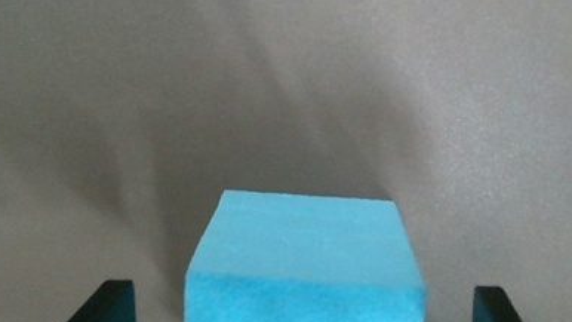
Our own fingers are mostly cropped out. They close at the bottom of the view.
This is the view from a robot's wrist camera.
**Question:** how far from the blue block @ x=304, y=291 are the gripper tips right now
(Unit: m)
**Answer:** About 0.040 m.

